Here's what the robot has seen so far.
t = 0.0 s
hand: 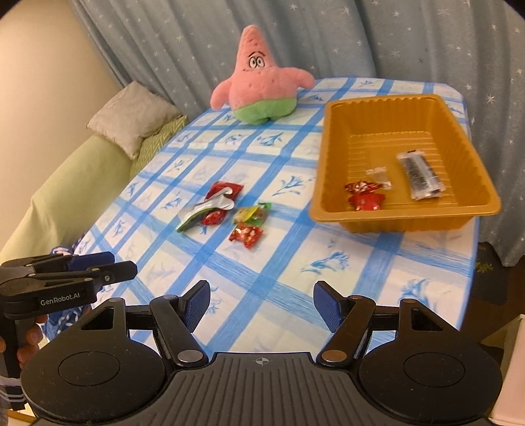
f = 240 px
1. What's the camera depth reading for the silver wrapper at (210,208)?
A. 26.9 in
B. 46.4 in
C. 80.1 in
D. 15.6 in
D
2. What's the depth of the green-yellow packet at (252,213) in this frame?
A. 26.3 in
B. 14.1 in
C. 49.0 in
B
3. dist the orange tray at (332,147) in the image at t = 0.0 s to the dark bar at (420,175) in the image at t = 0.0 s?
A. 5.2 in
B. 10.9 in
A
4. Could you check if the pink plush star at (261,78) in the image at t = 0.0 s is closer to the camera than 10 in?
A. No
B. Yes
A
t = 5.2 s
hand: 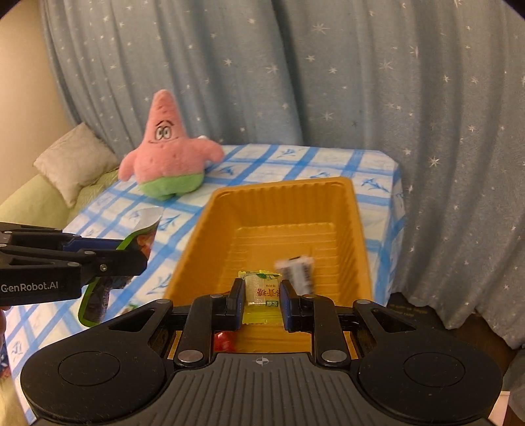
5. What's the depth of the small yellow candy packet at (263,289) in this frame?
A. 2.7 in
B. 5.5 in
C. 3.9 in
B
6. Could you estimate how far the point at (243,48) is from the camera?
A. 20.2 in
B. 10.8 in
A
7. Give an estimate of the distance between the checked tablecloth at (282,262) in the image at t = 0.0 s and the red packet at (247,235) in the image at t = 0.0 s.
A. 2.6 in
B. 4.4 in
A
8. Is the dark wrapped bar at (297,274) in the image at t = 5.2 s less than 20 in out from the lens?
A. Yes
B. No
A
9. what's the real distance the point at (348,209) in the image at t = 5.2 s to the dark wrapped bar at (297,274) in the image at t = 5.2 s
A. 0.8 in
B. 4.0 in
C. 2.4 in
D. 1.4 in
B
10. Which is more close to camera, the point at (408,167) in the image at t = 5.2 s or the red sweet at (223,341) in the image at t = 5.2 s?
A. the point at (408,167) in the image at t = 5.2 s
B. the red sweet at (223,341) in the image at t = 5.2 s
B
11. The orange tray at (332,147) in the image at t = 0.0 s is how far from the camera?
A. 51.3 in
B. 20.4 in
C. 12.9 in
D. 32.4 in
C
